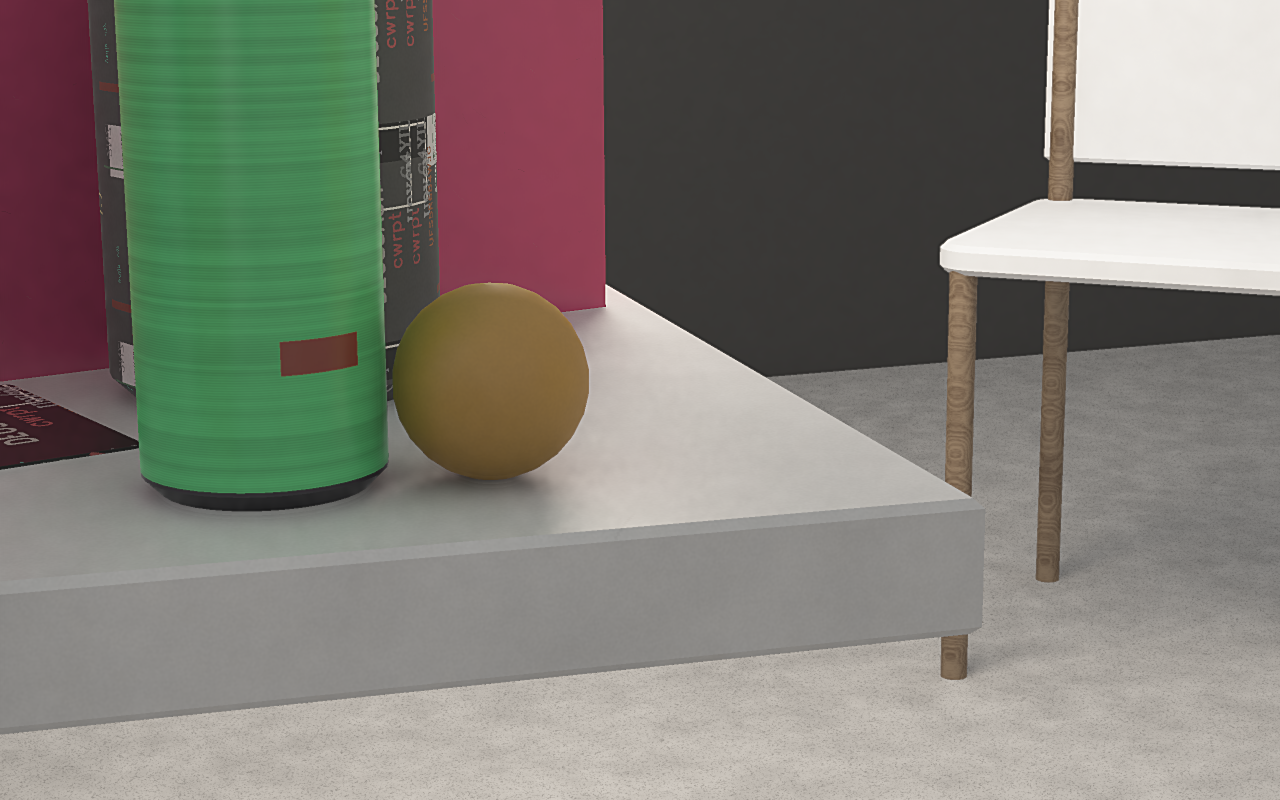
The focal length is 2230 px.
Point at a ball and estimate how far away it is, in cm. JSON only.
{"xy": [490, 381], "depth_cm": 46.3}
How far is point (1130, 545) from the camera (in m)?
2.831
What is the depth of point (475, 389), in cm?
46.3
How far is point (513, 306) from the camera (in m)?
0.471
